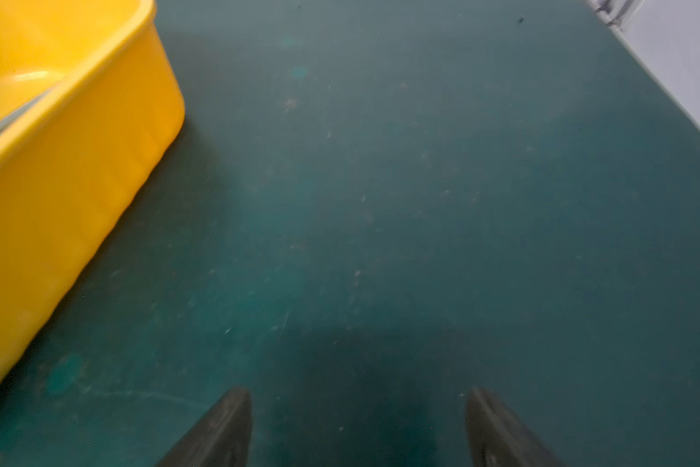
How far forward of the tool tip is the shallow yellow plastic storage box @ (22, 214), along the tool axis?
37 mm
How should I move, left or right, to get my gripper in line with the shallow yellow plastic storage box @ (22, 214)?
Left
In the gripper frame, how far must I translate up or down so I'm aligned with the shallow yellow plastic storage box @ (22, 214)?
48 mm up
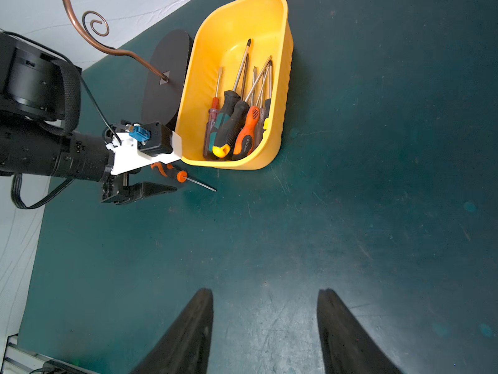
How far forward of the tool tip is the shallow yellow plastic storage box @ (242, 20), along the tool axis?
372 mm
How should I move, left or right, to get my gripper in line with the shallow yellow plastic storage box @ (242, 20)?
Left
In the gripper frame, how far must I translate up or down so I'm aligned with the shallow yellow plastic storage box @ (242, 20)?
162 mm up
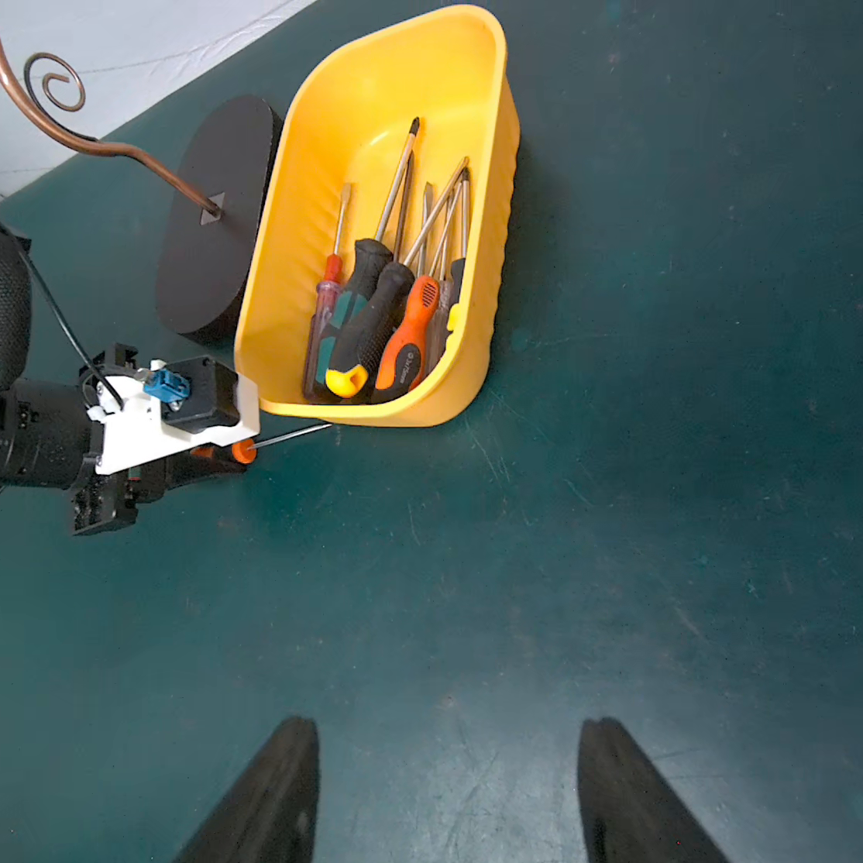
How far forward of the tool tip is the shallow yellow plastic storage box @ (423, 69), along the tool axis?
379 mm
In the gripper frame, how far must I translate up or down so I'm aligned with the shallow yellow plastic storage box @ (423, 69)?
152 mm up
